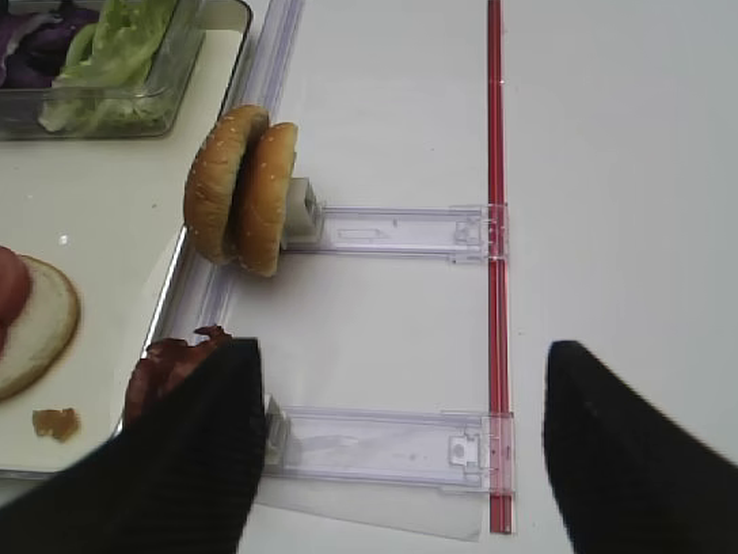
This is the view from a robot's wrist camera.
**in the frame, does the red strip at x=499, y=384 sit left or right of the tray at x=92, y=208?**
right

**To reach the red strip at x=499, y=384, which vertical direction in the picture must the tray at x=92, y=208 travel?**
down

